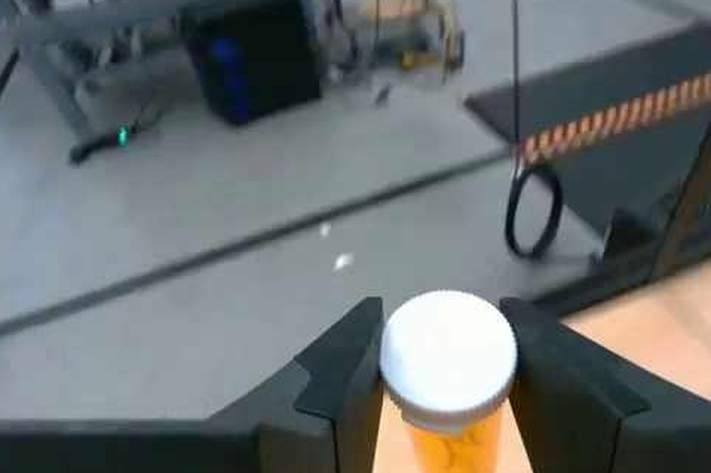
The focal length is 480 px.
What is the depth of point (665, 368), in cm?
22.2
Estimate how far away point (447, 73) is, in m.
2.271
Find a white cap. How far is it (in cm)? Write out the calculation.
Location: (447, 343)
Edges: (448, 291), (448, 432)
Span in pixels = 432 - 291 = 141 px
Physical span ≈ 2.5 cm
Distance = focal length × physical span / span in pixels = 480 × 2.5 / 141 = 8.5 cm
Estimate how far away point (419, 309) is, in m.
0.092
